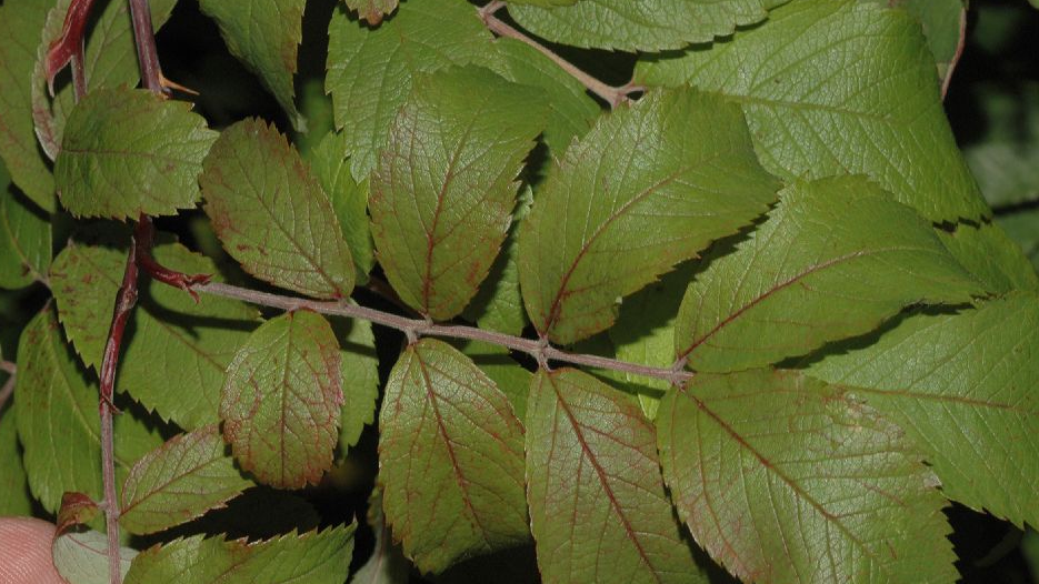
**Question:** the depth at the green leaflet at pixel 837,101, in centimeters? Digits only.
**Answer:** 21.1

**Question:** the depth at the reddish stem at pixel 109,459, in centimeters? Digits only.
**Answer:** 21.0

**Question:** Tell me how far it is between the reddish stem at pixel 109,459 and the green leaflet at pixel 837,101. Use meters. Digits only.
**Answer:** 0.096

